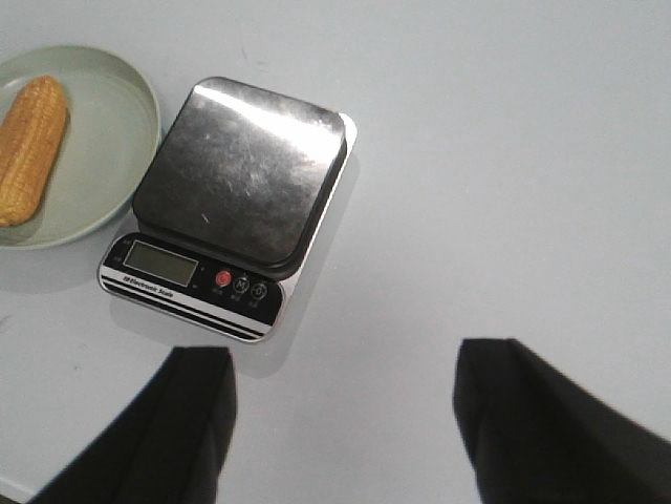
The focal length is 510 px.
Q1. Measure how far the corn seen at 34,125 and the scale seen at 234,193 are from each other. Use meters.
A1. 0.175 m or so.

Q2. Please check if the scale seen at 234,193's width goes beyond 0.28 m. True or false?
A2. false

Q3. How far does the scale seen at 234,193 lie from the point of view of this shot? Use meters.
A3. Around 0.394 m.

